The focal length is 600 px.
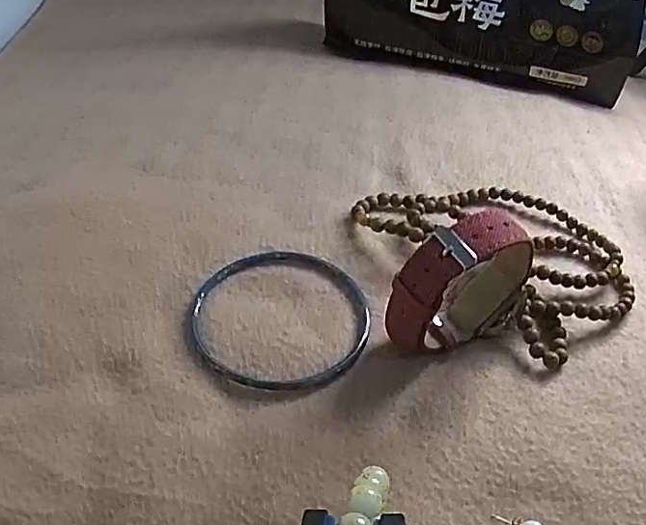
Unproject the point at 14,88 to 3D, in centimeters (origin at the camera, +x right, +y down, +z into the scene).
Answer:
(-22.0, -13.5, 37.9)

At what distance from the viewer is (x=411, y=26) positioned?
1.353 ft

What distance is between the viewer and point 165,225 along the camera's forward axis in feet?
0.894

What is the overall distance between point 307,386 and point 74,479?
9.0 centimetres

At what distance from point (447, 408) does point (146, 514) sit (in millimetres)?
113

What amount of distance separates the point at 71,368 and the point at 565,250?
0.762 ft

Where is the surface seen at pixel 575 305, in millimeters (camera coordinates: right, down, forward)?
(107, 15, 238)

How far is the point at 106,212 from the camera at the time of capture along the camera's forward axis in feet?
0.910

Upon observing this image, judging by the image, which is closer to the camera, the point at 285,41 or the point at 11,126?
the point at 11,126

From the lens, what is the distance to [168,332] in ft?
0.746

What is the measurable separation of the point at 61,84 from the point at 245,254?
0.230 m

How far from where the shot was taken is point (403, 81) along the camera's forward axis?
0.405m

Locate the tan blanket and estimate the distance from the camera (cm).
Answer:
(9, 370), 20.9 cm

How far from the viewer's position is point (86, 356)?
21.6 cm

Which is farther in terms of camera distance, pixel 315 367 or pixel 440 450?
pixel 315 367

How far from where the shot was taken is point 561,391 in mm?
218

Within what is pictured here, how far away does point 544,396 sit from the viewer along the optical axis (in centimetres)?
21.6

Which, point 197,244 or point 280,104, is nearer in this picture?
point 197,244
